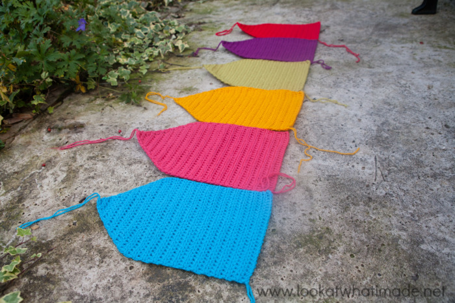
<question>In terms of depth, which comes first from the camera: the red yarn tail at (x=95, y=141) or the purple crochet triangle at (x=271, y=48)?</question>
<answer>red yarn tail</answer>
<question>In terms of depth, which comes first from the camera: the crochet bunting flag at (x=216, y=153) or the yellow crochet triangle at (x=243, y=107)?</question>
<answer>crochet bunting flag</answer>
<question>Give me the longest visible dimension of the yellow crochet triangle at (x=243, y=107). (in cm) Leave out the unit.</question>
<answer>26.2</answer>
<question>How far is the blue yarn tail at (x=63, y=210) from me, looking through this camera in cm? Leave out the unit.</question>
<answer>48.2</answer>
